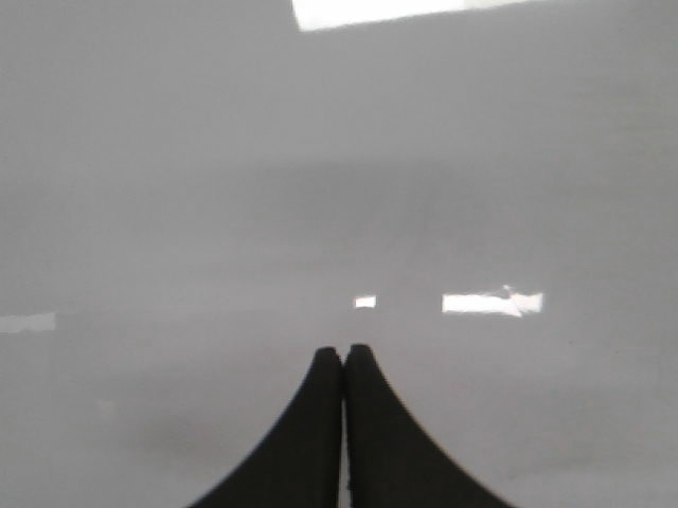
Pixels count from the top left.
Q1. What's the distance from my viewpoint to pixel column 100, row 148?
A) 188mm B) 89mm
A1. A

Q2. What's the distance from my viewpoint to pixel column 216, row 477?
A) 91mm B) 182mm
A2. B

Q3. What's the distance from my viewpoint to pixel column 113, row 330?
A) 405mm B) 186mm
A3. B

